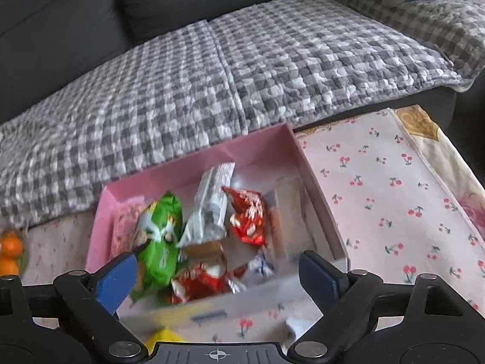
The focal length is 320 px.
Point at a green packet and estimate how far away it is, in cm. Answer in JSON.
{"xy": [160, 224], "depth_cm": 31.1}
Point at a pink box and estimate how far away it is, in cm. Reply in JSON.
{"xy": [266, 155], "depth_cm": 39.0}
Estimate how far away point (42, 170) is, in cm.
46.6
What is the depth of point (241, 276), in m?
0.27
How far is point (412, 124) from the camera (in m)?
0.35
